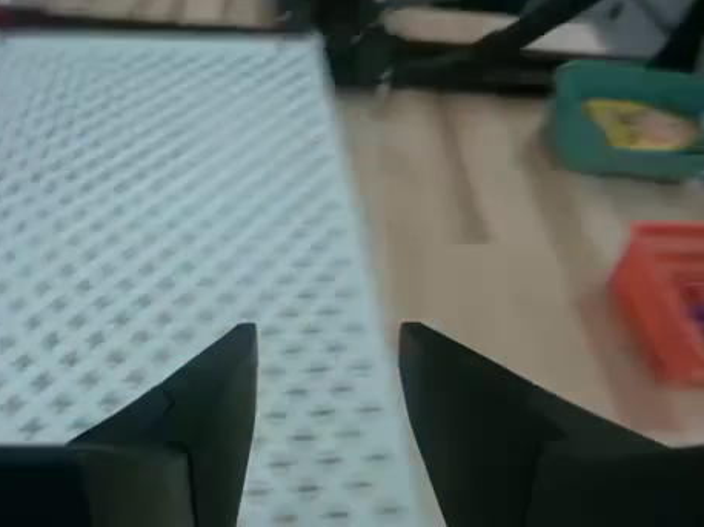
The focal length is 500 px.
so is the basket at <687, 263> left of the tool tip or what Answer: no
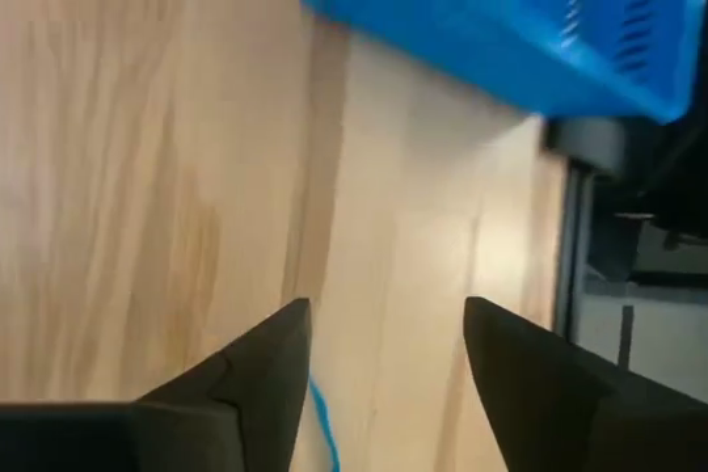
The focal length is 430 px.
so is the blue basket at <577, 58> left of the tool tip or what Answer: no
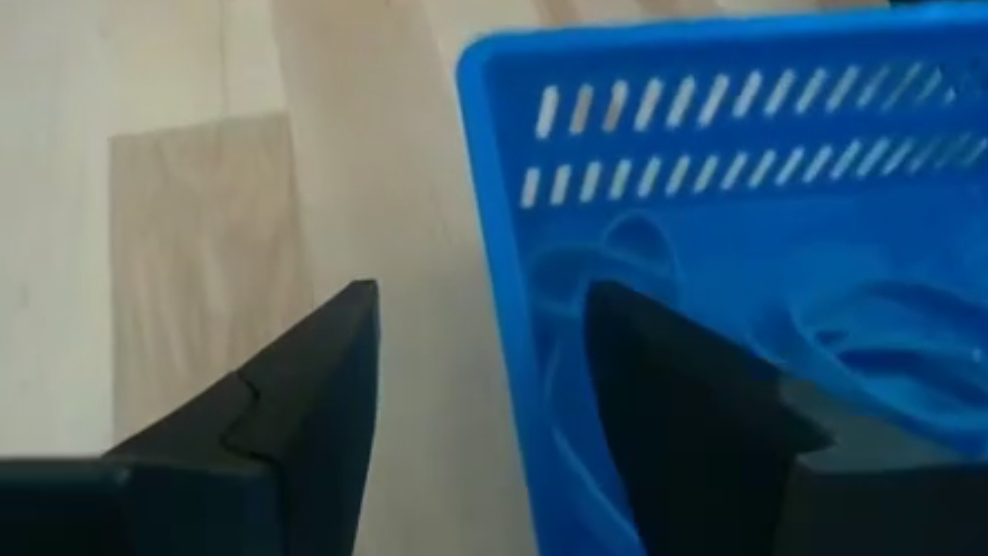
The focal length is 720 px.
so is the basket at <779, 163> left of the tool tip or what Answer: no
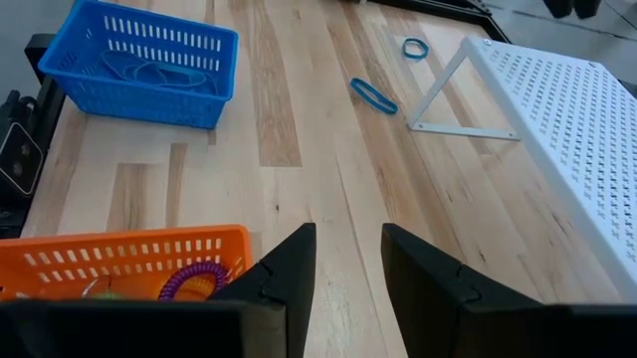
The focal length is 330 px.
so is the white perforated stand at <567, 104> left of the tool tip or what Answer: no
